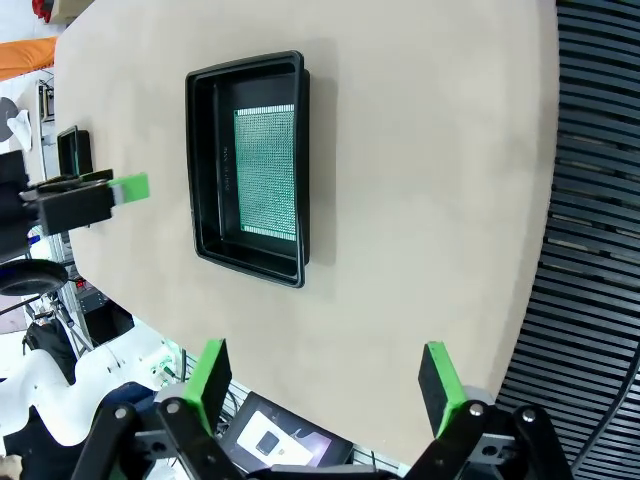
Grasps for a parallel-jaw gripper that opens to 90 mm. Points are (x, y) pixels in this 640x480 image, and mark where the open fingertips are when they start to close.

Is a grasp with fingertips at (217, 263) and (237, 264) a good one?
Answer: No

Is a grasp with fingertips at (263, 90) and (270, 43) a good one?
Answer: Yes

